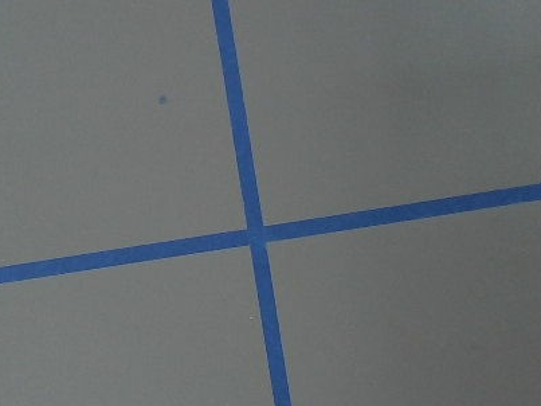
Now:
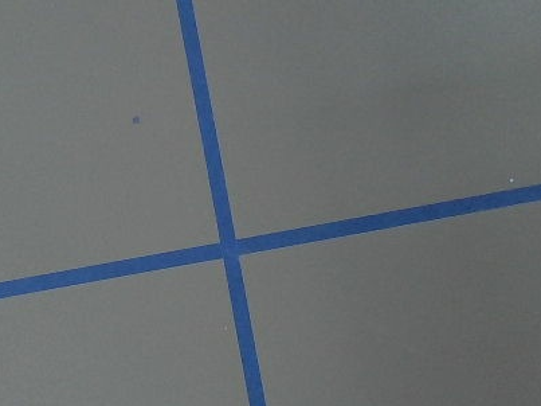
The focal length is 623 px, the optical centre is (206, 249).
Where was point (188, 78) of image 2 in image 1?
[218, 57]
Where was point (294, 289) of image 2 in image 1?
[322, 279]
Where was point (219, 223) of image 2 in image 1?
[246, 209]
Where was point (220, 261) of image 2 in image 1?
[247, 248]
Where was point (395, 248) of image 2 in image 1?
[428, 239]
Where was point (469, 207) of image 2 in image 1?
[505, 199]
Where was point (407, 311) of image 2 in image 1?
[438, 304]
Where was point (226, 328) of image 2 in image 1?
[251, 318]
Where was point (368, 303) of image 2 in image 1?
[398, 295]
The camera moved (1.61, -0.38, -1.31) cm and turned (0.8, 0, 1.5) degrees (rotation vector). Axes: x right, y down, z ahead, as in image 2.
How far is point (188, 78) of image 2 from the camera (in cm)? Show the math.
Same point in image 1: (218, 57)
Lens distortion: small
Without the rotation = (218, 57) rotated by (-0.8, 0, -1.5) degrees = (213, 66)
Disparity in x = 213 - 188 = 25 px
Pixels from centre = 213 - 206 = 7 px
Depth = (focal length * move right - pixels from centre * move ahead) / disparity = (623 * 1.61 - 7 * (-1.31)) / 25 = (1003.03 - (-9.17)) / 25 = 1012.2 / 25 = 40.5 cm
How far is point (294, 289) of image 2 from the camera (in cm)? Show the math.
Same point in image 1: (322, 279)
Lens distortion: small
Without the rotation = (322, 279) rotated by (-0.8, 0, -1.5) degrees = (323, 285)
Disparity in x = 323 - 294 = 29 px
Pixels from centre = 323 - 206 = 117 px
Depth = (focal length * move right - pixels from centre * move ahead) / disparity = (623 * 1.61 - 117 * (-1.31)) / 29 = (1003.03 - (-153.27)) / 29 = 1156.3 / 29 = 39.9 cm
